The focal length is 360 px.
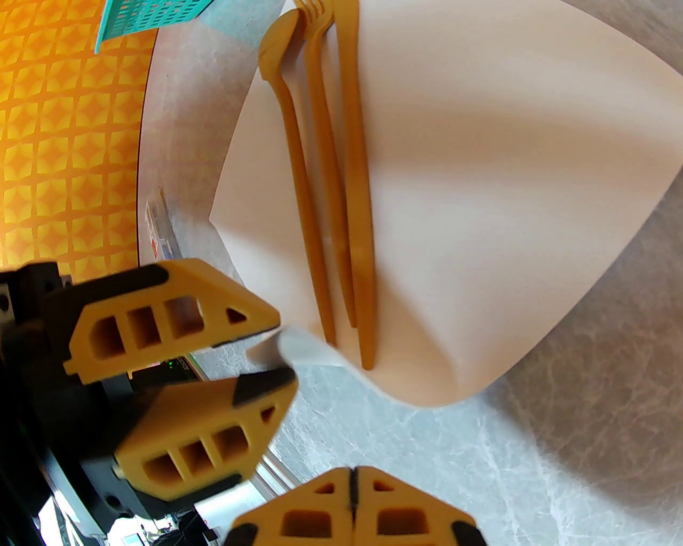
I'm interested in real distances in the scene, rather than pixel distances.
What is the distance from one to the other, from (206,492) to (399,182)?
12.0 centimetres

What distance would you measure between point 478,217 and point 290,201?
0.098 metres

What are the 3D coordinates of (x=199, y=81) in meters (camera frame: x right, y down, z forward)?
(-0.126, -0.182, 0.247)

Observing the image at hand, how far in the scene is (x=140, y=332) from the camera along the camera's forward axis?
85mm

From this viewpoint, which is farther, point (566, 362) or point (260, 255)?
point (260, 255)

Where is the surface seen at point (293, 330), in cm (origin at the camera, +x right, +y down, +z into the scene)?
(-1.8, 1.3, 12.0)

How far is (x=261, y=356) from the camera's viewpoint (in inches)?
4.62

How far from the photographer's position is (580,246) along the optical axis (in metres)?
0.077

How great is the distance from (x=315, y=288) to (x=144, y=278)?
0.083 m

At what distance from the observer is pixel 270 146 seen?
17.5 centimetres

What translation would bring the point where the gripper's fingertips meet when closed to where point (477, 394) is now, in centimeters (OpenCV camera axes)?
(4.1, -1.5, 1.9)

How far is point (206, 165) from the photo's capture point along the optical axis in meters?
0.246

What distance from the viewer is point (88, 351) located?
0.243 feet

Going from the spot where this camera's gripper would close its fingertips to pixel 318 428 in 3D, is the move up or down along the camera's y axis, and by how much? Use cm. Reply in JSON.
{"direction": "down", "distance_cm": 2.5}

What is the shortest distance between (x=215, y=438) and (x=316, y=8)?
18.1 centimetres

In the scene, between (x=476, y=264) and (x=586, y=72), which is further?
(x=476, y=264)

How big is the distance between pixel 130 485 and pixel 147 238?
0.463 metres

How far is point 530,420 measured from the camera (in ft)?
0.310

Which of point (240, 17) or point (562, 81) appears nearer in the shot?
point (562, 81)

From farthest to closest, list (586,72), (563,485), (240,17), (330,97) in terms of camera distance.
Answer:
(240,17) → (330,97) → (563,485) → (586,72)

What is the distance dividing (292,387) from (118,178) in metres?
0.606

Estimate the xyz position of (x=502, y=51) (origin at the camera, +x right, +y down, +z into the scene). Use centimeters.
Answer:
(4.7, -7.2, 7.9)

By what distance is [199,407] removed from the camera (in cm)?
9.4

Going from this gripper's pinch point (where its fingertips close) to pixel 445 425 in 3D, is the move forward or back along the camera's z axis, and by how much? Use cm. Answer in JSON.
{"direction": "forward", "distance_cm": 3.0}

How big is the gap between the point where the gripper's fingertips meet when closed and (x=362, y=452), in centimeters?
7.4

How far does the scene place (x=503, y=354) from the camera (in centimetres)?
10.0

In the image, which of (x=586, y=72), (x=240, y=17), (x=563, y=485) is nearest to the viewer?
(x=586, y=72)
